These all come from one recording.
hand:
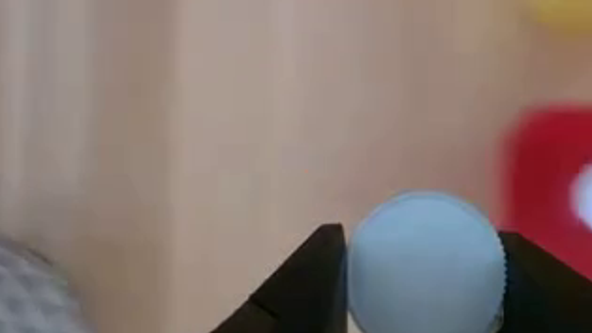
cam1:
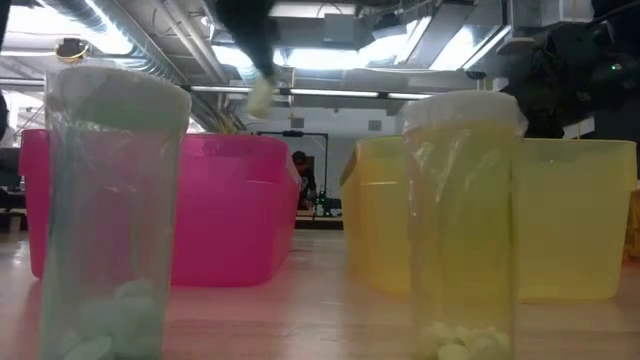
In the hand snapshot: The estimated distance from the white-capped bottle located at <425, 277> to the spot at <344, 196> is 19.9 cm.
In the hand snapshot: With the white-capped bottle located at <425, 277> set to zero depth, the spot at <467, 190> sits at 18.5 cm.
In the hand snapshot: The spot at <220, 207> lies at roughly 31.1 cm from the camera.
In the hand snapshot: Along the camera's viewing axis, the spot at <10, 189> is 33.8 cm out.
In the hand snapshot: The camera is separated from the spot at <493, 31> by 27.9 cm.
